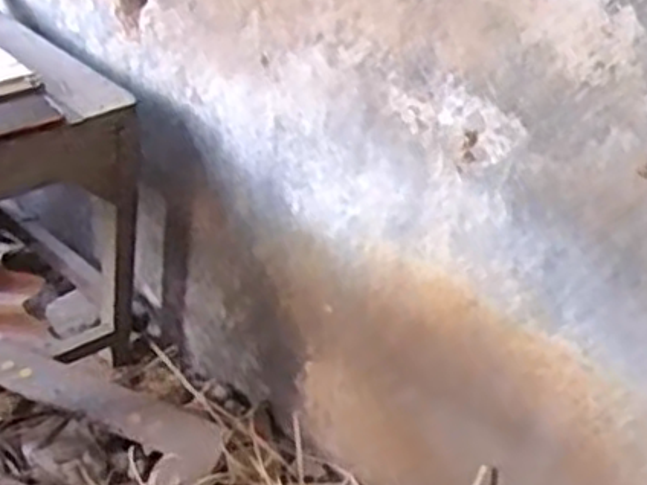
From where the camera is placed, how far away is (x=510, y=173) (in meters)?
0.92

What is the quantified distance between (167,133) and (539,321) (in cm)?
53.9

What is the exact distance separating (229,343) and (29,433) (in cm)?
29.4

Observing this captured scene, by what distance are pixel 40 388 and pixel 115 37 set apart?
18.98 inches

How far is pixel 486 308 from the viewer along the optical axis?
3.284ft

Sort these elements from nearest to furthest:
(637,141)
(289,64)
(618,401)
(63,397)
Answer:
1. (637,141)
2. (618,401)
3. (289,64)
4. (63,397)

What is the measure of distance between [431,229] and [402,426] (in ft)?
0.95

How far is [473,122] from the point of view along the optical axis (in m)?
0.93

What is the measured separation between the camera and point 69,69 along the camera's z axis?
1264 millimetres

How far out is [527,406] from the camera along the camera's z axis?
3.359 feet

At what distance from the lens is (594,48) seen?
0.81 meters

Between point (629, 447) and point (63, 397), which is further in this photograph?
point (63, 397)

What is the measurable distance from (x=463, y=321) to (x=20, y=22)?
2.518 ft

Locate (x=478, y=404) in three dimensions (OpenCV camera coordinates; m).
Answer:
(0.166, 0.174, 1.073)

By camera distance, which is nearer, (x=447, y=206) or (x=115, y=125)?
(x=447, y=206)

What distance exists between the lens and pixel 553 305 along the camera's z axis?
37.11 inches

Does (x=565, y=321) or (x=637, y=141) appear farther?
(x=565, y=321)

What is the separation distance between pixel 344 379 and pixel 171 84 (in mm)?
424

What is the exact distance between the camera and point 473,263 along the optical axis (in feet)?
3.23

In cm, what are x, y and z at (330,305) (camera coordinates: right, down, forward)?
(0.8, 7.6, 119.3)

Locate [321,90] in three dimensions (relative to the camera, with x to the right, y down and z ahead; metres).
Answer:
(-0.003, -0.162, 1.044)

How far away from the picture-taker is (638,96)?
802 mm

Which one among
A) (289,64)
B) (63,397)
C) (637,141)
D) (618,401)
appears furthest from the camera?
(63,397)
